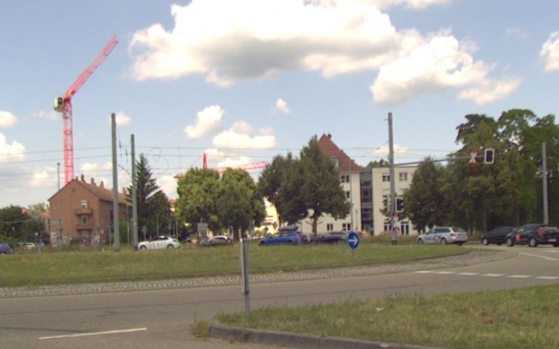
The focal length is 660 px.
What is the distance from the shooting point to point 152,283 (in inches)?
663

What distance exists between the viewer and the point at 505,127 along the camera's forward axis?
69254mm

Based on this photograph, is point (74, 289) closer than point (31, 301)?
No

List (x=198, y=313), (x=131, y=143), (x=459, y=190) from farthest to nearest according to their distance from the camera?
(x=459, y=190)
(x=131, y=143)
(x=198, y=313)

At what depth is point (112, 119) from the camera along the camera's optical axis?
1614 inches

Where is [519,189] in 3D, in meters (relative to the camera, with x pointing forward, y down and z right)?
(67.06, 1.52, 23.92)

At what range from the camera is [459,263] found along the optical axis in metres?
22.2

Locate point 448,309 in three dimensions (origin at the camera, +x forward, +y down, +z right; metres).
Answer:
(8.94, 1.79, 2.29)

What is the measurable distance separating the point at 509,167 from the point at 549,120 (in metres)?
10.2

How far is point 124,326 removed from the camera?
959cm

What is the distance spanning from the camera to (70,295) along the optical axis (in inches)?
577

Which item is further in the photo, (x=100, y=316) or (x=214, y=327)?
(x=100, y=316)

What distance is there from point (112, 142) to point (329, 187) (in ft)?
121

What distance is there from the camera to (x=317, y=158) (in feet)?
252

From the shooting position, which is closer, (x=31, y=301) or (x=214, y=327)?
(x=214, y=327)

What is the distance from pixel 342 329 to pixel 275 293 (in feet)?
21.7

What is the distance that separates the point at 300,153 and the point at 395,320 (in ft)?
229

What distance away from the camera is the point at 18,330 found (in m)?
9.77

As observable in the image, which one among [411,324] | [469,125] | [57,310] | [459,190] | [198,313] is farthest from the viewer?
[469,125]

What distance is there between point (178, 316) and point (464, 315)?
4564 millimetres

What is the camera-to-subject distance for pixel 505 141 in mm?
68582

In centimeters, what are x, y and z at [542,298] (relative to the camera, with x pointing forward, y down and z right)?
(998, 182, 396)

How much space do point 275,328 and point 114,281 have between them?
9.87 metres
